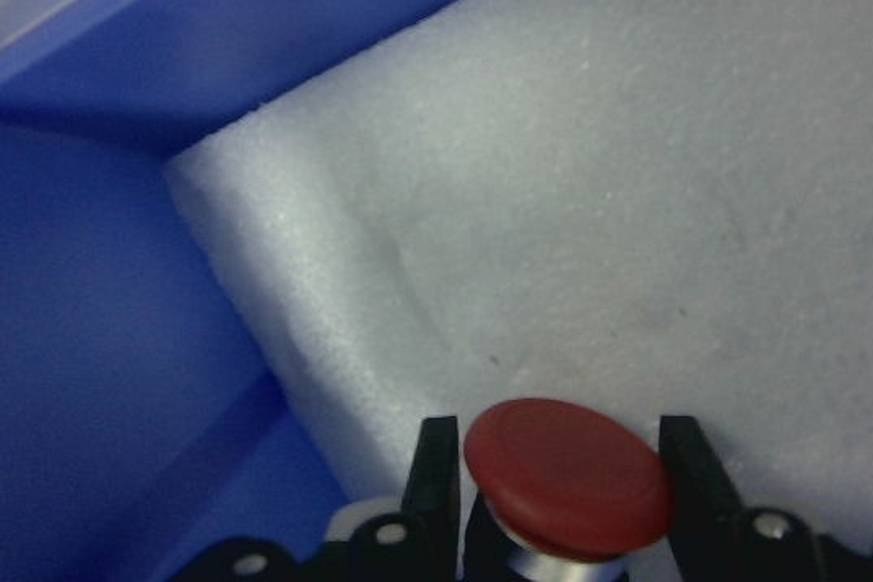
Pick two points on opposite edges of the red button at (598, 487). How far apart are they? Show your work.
Actual size ~ 3.7 cm
Edges: (465, 454), (671, 506)
Apparent size = sqrt((671 - 465)**2 + (506 - 454)**2) = 212 px
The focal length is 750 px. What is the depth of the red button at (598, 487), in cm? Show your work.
Depth = focal length * actual size / apparent size = 750 * 3.7 / 212 = 13.1 cm
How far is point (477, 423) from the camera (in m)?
0.14
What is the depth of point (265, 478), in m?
0.15
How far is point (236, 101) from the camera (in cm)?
15.1
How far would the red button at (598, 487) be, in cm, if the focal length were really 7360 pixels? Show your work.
Depth = focal length * actual size / apparent size = 7360 * 3.7 / 212 = 128.5 cm
